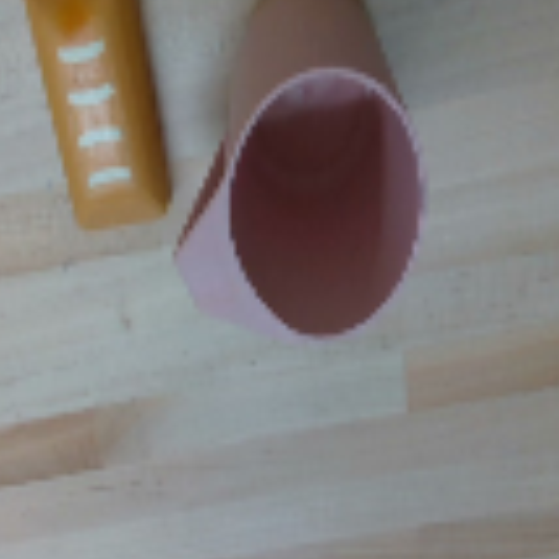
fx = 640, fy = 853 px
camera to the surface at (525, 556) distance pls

Roughly 0.433 meters.

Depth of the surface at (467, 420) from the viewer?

Roughly 0.392 meters.

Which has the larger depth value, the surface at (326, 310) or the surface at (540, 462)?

The surface at (540, 462).

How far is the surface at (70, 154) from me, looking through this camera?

Roughly 0.296 meters.

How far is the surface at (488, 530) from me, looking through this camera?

Roughly 0.425 meters.

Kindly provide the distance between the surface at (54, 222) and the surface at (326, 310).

Roughly 0.166 meters.

